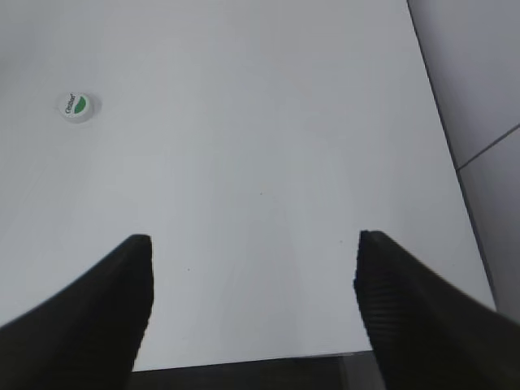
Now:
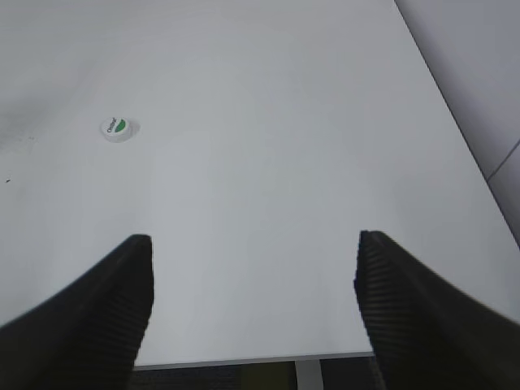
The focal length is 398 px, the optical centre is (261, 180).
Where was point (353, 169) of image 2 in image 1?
[331, 162]
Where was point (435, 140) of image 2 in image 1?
[416, 129]
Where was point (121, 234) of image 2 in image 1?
[89, 236]
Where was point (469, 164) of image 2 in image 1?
[445, 159]
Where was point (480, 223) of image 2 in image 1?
[447, 225]
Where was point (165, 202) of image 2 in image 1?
[134, 199]
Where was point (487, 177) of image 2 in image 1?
[459, 167]
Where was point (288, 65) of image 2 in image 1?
[268, 28]
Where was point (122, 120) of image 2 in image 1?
[81, 98]
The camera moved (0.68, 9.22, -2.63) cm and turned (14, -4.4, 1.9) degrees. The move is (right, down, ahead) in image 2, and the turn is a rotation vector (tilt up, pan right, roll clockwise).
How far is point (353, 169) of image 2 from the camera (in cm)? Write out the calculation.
In image 1: (331, 162)
Lens distortion: small
With the camera's turn undone = (331, 162) rotated by (-14, 4.4, -1.9) degrees = (366, 258)
Shift in y = 258 - 169 = 89 px
Pixels from centre = 258 - 180 = 78 px
Depth = (focal length * move down - pixels from centre * move ahead) / shift = (398 * 9.22 - 78 * (-2.63)) / 89 = (3669.56 - (-205.14)) / 89 = 3874.7 / 89 = 43.5 cm
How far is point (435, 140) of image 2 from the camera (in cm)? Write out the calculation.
In image 1: (416, 129)
Lens distortion: small
With the camera's turn undone = (416, 129) rotated by (-14, 4.4, -1.9) degrees = (452, 221)
Shift in y = 221 - 140 = 81 px
Pixels from centre = 221 - 180 = 41 px
Depth = (focal length * move down - pixels from centre * move ahead) / shift = (398 * 9.22 - 41 * (-2.63)) / 81 = (3669.56 - (-107.83)) / 81 = 3777.39 / 81 = 46.6 cm
